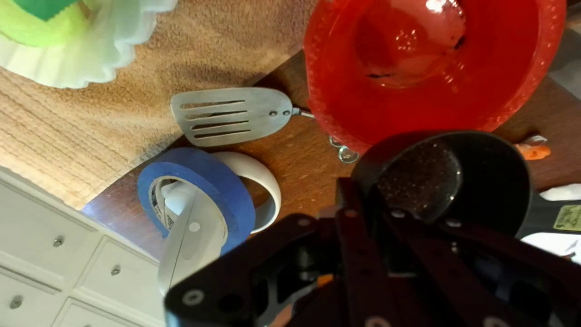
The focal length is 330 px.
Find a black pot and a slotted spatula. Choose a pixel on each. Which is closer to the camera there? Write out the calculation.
Black pot: pixel (497, 181), depth ~ 16.8 cm
Slotted spatula: pixel (232, 116), depth ~ 25.2 cm
Depths: 16.8 < 25.2
Closer: black pot
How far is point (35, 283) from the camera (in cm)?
118.5
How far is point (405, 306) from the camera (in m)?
0.084
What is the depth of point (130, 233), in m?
0.385
